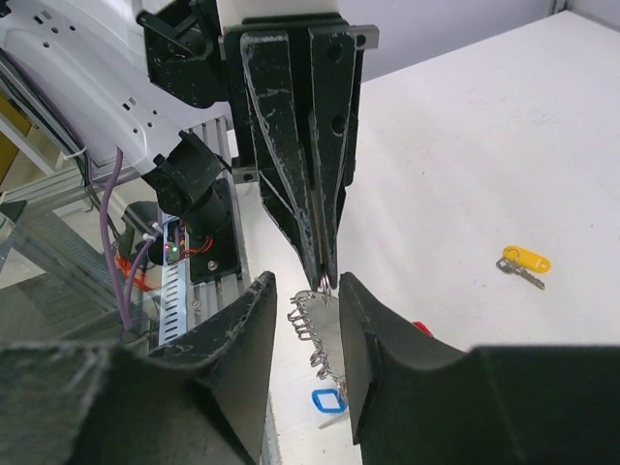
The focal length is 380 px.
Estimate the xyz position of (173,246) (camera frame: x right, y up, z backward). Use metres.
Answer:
(-0.207, -0.017, -0.565)

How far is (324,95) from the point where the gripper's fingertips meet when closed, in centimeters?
8.9

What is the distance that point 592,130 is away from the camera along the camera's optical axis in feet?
1.678

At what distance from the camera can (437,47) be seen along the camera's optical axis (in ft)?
2.557

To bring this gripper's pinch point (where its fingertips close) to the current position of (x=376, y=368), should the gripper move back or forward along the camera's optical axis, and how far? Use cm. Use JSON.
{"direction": "back", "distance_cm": 7.9}

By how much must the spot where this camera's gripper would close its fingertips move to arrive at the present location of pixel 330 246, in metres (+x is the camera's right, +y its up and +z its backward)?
(0.011, 0.012, -0.037)

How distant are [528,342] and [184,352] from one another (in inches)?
14.84

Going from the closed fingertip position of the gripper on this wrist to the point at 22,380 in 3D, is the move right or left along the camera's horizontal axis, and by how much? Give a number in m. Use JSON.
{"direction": "left", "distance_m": 0.023}

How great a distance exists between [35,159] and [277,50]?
83.46 inches

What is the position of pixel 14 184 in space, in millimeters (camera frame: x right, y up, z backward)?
(-1944, 332, -2438)

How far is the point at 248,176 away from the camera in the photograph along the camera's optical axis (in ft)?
0.786

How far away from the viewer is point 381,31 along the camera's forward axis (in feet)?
2.398

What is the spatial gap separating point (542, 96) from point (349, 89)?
1.791 feet

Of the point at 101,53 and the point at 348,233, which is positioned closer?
the point at 101,53

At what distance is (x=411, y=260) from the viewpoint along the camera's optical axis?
0.448 meters

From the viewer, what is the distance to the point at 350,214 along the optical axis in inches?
20.39

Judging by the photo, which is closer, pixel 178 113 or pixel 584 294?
pixel 584 294

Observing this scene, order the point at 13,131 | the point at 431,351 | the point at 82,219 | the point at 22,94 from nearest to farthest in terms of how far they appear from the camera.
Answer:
the point at 431,351 < the point at 22,94 < the point at 82,219 < the point at 13,131

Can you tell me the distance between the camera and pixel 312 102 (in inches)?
7.17

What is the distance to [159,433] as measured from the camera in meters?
0.043

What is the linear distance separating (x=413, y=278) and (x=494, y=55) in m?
0.505

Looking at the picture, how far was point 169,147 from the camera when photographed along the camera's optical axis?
443 mm

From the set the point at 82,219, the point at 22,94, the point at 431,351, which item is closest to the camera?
the point at 431,351

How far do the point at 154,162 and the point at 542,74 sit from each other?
0.620 meters

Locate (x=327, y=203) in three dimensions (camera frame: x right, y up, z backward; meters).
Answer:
(0.008, 0.015, -0.185)

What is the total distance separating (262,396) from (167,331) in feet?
1.344
